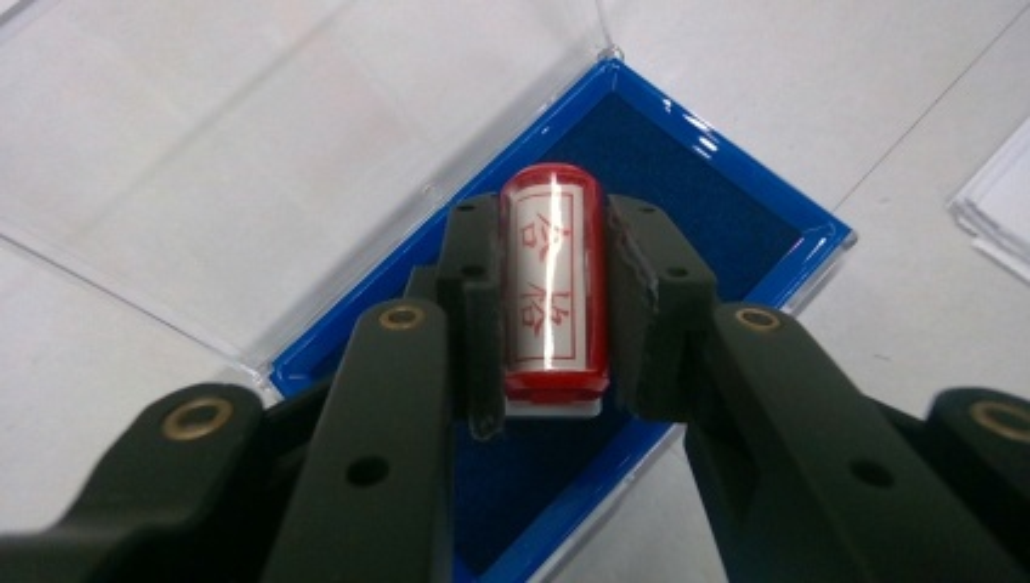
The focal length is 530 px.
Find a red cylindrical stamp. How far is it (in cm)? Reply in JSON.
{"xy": [552, 210], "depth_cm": 10.6}
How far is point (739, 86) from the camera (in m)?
0.163
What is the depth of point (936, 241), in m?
0.143
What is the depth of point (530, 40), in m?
0.179
